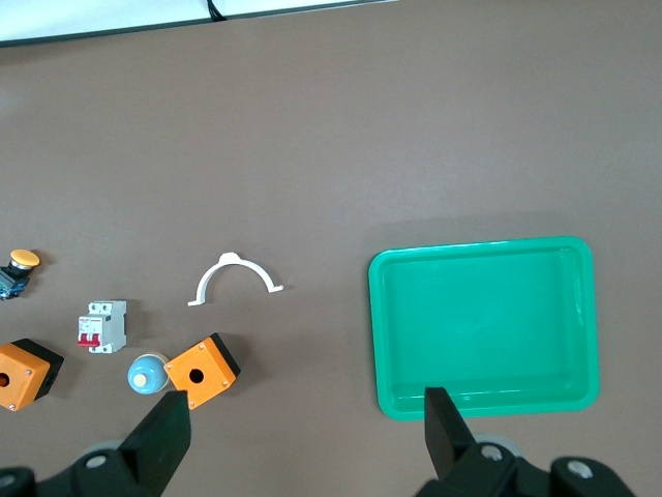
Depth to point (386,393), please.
614 millimeters

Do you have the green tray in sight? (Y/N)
Y

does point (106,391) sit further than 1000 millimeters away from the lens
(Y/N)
N

